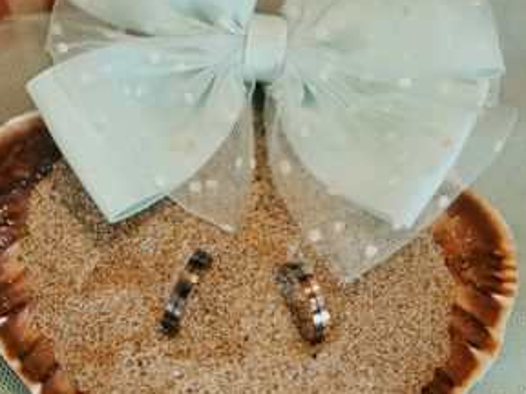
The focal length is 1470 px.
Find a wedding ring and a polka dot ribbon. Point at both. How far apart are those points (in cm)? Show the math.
Wedding ring: at (183, 292), depth ≈ 31.3 cm
Polka dot ribbon: at (313, 59), depth ≈ 32.1 cm
Gap in the image plane ≈ 5.8 cm
Depth gap = 32.1 - 31.3 = 0.8 cm
Distance = √(gap in the image plane² + depth gap²) = √(5.8² + 0.8²) = 5.9 cm
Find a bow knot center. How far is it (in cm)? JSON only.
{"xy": [265, 48], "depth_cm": 31.7}
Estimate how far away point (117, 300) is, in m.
0.32
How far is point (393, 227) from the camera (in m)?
0.32
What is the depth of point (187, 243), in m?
0.33
